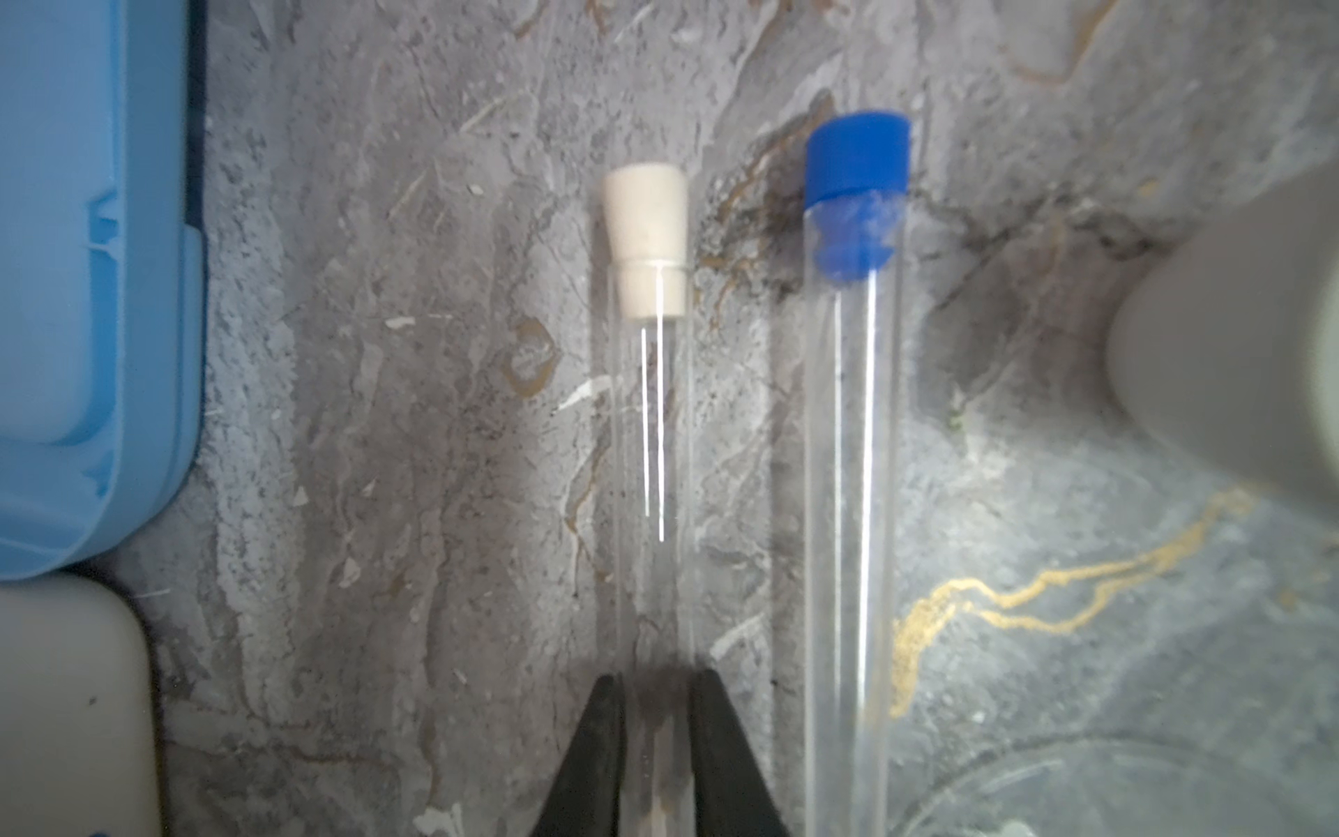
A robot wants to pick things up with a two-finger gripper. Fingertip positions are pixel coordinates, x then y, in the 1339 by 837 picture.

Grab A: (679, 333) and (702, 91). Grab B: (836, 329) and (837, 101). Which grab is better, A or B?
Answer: B

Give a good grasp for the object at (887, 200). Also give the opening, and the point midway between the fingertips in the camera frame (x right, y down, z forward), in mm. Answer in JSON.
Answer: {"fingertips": [[736, 234], [967, 207]], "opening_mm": 38, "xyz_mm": [33, -33, 80]}

